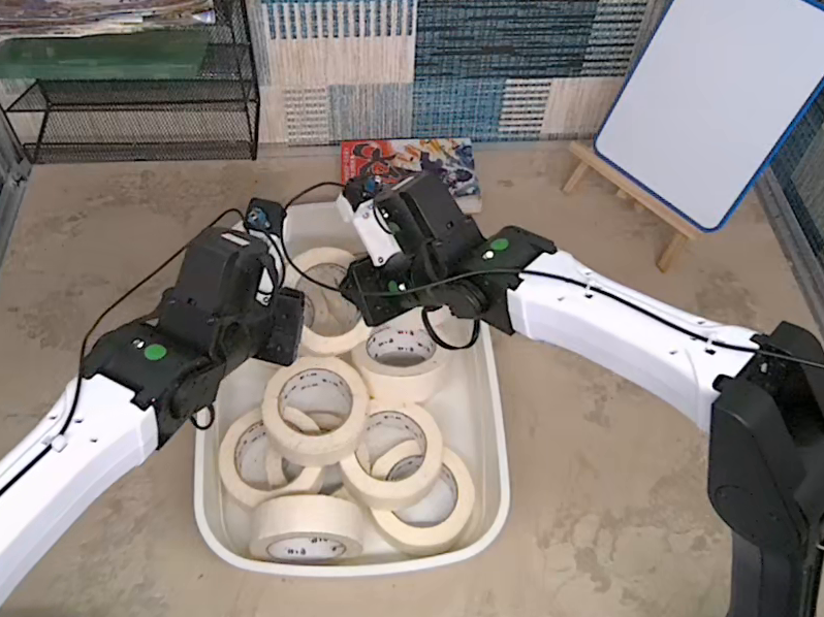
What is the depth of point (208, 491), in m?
0.809
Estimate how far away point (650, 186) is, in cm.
106.4
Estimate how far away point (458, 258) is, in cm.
69.2
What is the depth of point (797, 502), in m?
0.493
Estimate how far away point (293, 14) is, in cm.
109.5
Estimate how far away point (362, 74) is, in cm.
118.0
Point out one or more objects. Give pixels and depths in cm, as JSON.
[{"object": "blue framed whiteboard", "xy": [731, 56], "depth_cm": 87.7}, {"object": "wooden easel stand", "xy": [610, 176], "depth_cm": 108.8}, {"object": "green book on shelf", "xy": [156, 53], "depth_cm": 104.1}, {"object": "black wire shelf rack", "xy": [137, 37], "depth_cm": 82.9}]
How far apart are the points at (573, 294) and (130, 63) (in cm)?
62.2
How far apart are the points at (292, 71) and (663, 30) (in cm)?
51.9
